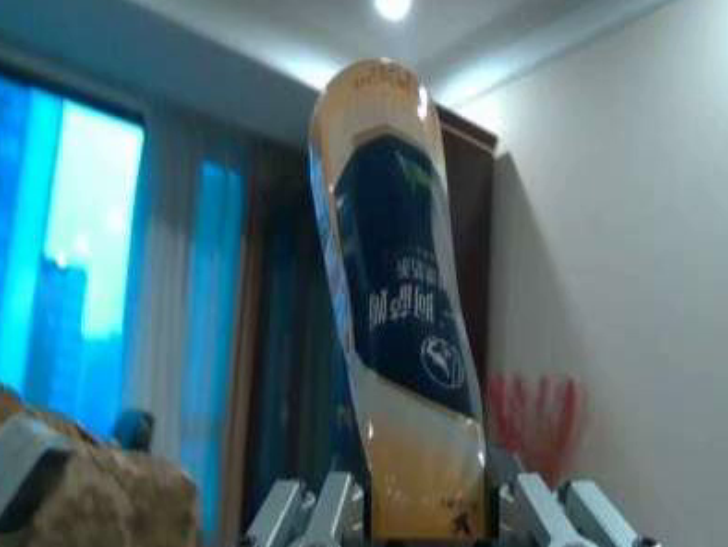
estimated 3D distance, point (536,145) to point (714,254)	85.7 centimeters
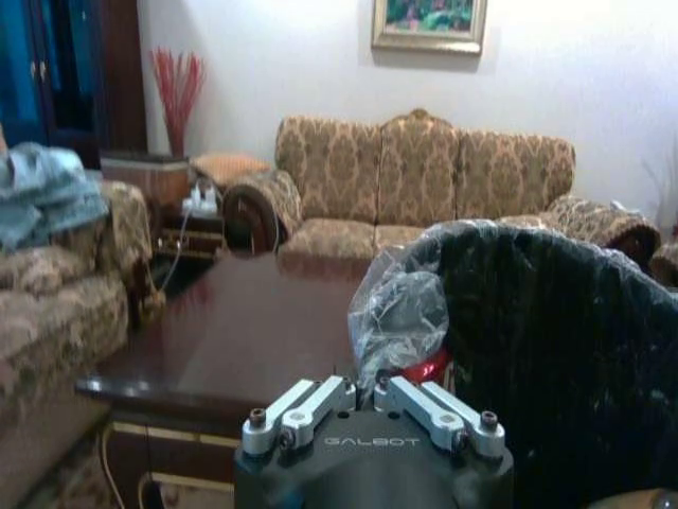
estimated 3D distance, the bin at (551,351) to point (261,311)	87.7 centimeters
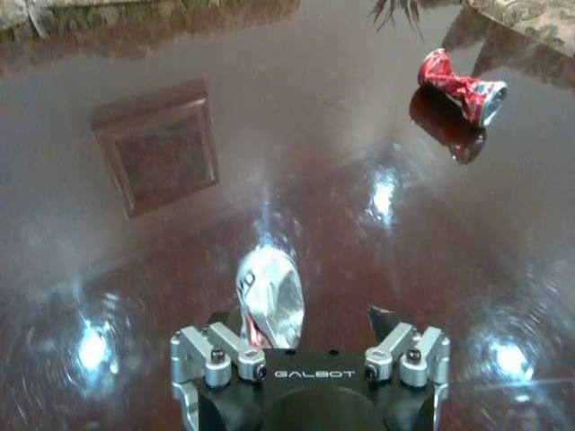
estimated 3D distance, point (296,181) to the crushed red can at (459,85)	31.0 centimeters
